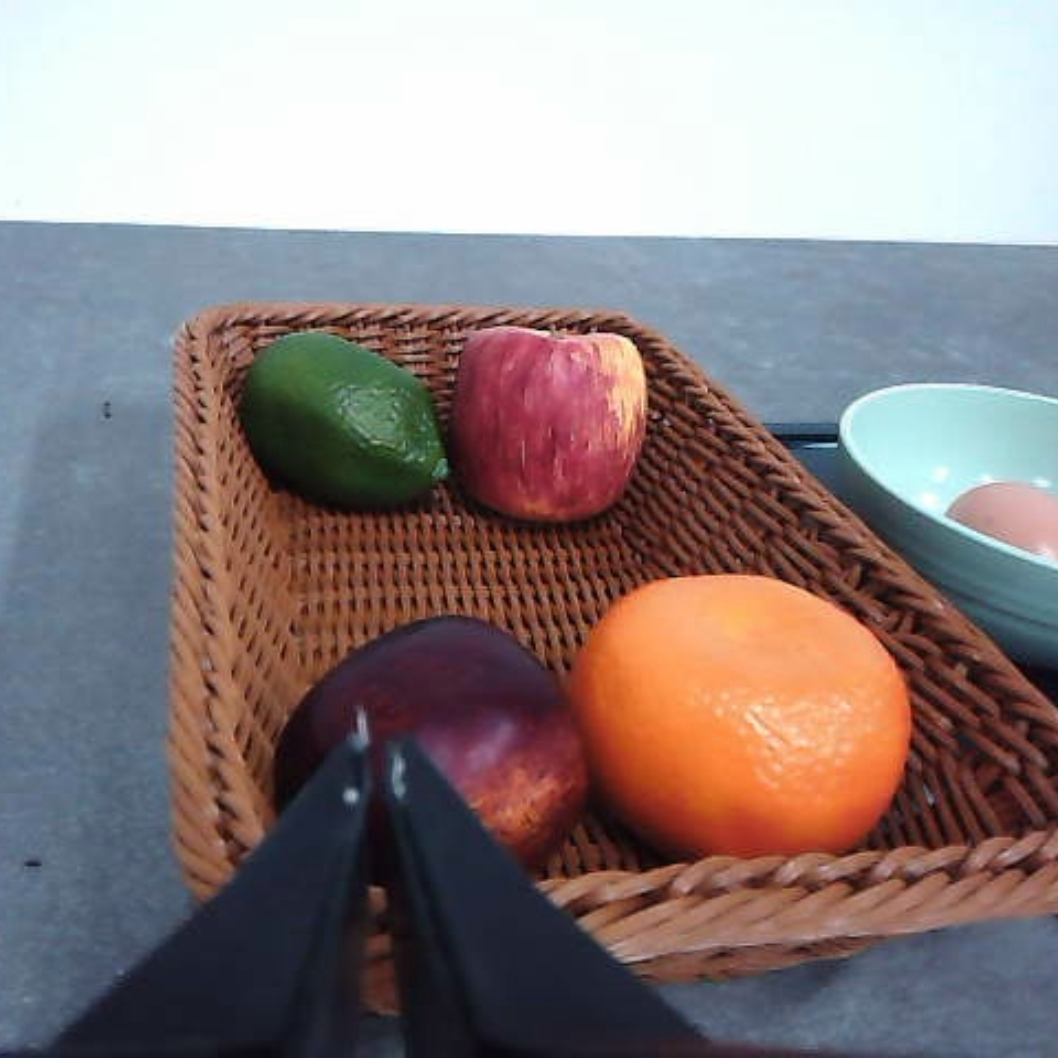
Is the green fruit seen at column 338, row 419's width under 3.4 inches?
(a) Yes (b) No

a

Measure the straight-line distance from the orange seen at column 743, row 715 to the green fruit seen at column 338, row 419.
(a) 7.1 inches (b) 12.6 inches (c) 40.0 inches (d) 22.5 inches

a

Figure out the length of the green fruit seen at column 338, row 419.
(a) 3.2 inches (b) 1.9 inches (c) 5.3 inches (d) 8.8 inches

a

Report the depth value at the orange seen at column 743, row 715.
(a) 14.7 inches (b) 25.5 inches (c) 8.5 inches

c

